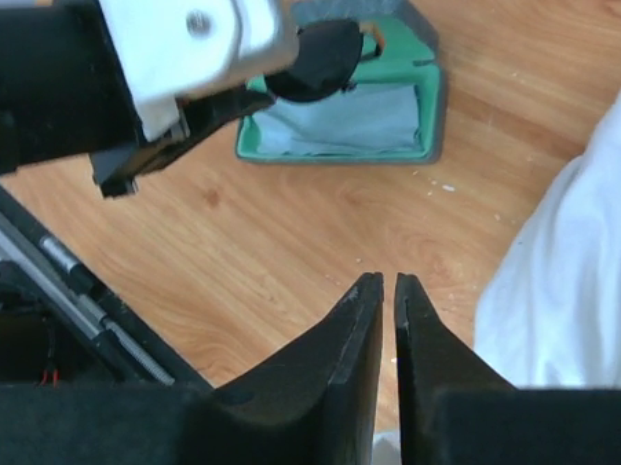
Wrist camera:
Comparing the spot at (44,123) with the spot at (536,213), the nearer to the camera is the spot at (44,123).
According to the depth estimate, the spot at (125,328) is 54 centimeters from the camera.
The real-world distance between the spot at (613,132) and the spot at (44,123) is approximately 24 centimeters.
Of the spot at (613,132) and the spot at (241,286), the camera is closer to the spot at (613,132).
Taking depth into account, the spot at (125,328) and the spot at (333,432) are 49 centimeters apart.
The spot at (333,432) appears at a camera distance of 8 centimeters.
